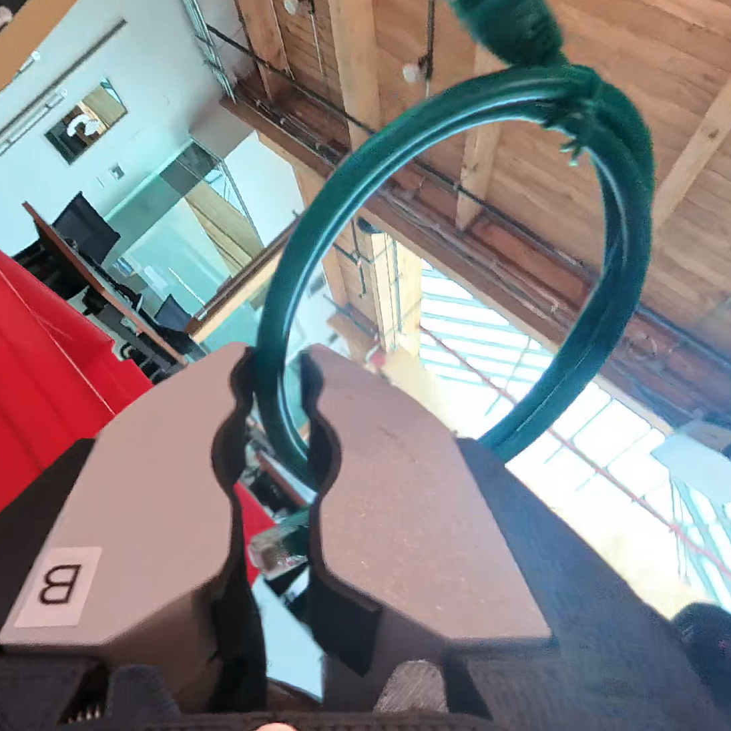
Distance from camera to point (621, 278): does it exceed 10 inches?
No.

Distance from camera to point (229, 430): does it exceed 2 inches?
Yes.

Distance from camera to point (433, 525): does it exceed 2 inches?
Yes.

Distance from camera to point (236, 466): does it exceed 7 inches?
No.

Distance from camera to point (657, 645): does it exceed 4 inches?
No.

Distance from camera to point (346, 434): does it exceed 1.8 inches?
Yes.

